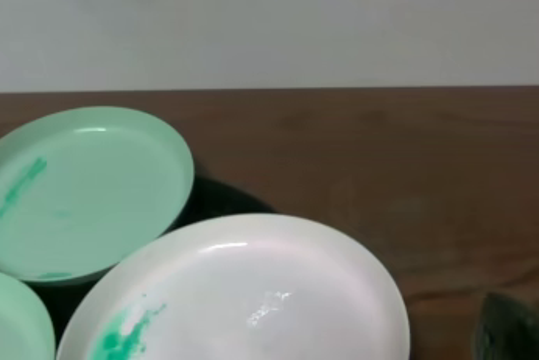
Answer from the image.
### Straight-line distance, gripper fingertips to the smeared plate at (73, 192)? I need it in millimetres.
Around 325 millimetres, I'd say.

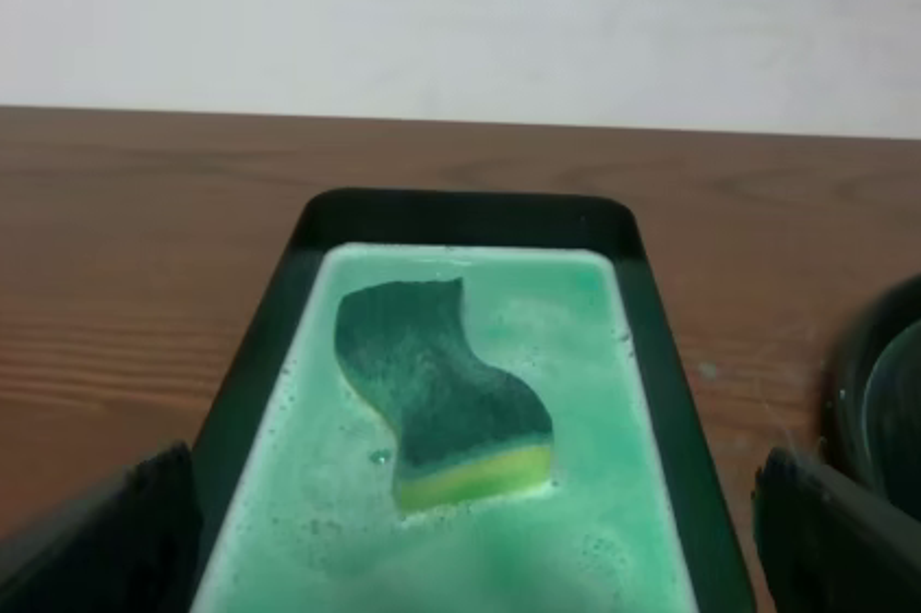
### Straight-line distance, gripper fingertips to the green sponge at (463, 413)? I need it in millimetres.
Around 222 millimetres, I'd say.

